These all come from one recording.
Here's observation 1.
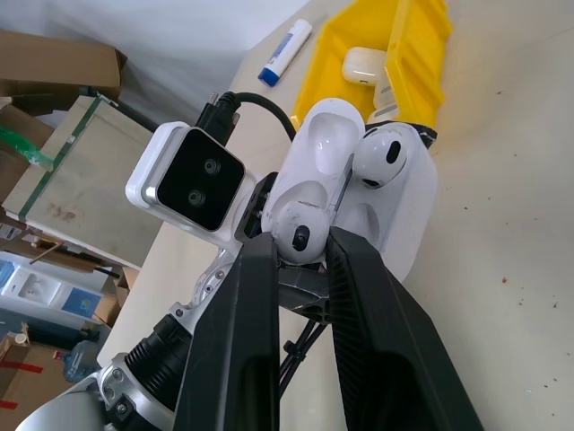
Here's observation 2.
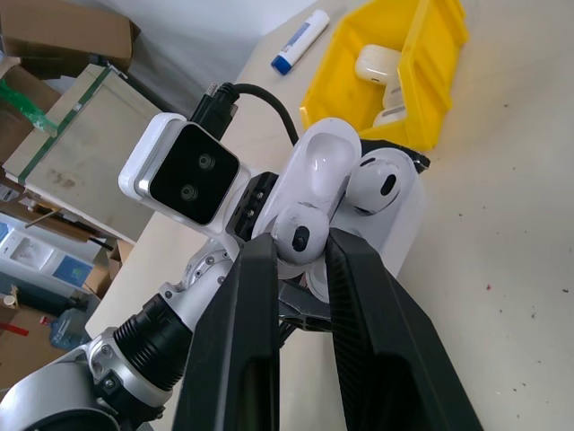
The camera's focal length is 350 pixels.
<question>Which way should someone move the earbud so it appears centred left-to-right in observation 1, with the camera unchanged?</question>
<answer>left</answer>
